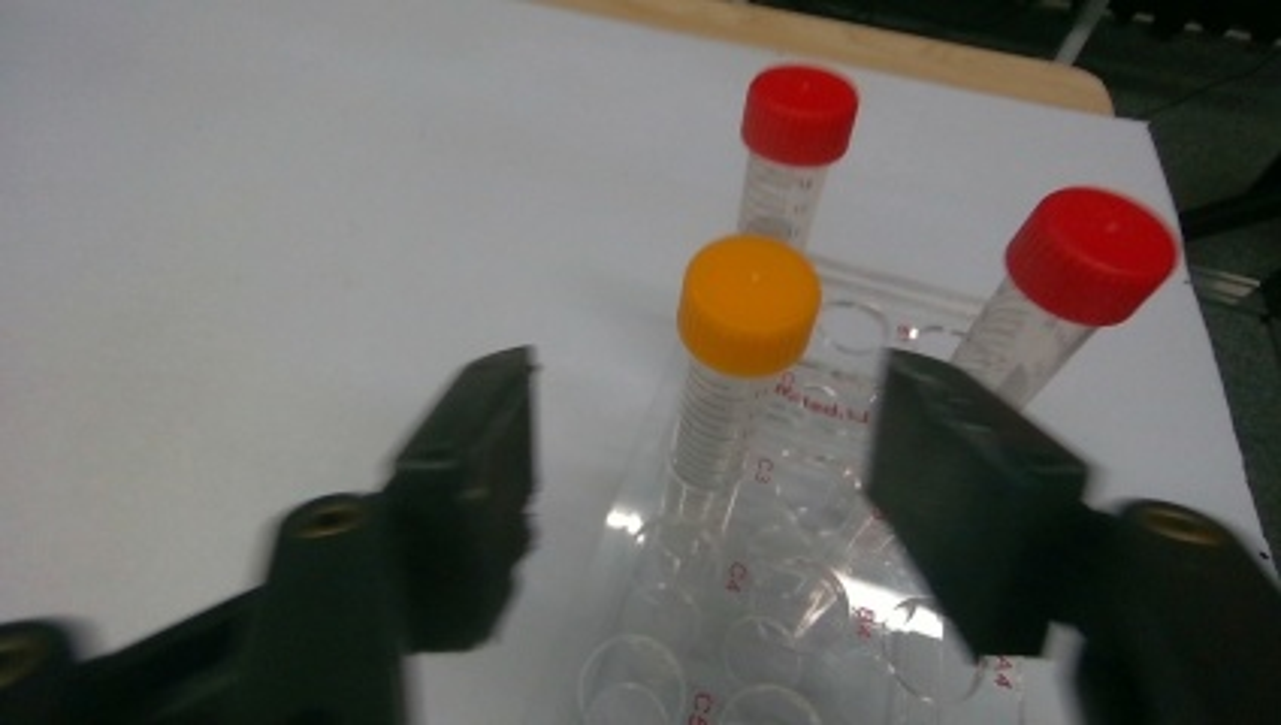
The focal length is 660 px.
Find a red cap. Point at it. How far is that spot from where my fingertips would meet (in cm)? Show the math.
Where the fingertips would meet: at (691, 400), depth ≈ 11.2 cm
Red cap: at (802, 101), depth ≈ 11.7 cm
Ahead = object depth − fingertip depth = 11.7 − 11.2 = 0.5 cm
Right of the fingertips ≈ 2.0 cm
Down from the fingertips ≈ -5.3 cm
Total distance = √(ahead² + right² + down²) = √(0.5² + 2.0² + (-5.3)²) = 5.7 cm
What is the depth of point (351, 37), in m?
0.37
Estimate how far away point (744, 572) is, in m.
0.19
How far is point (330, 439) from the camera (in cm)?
21.5
